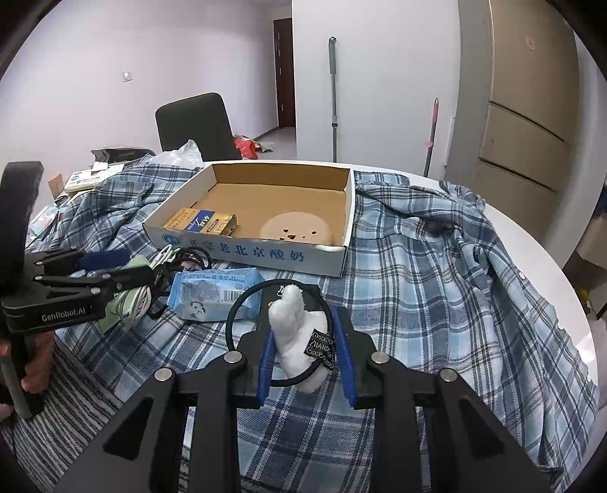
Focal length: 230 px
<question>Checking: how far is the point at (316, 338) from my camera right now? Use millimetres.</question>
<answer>102 mm</answer>
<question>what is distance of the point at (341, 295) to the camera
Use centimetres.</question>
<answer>20.9 cm</answer>
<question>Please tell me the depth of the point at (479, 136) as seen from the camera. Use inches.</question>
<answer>26.1 in</answer>
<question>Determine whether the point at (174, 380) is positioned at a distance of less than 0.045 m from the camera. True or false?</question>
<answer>false</answer>
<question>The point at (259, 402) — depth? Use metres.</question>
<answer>0.064 m</answer>
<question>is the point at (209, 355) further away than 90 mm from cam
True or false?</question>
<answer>true</answer>
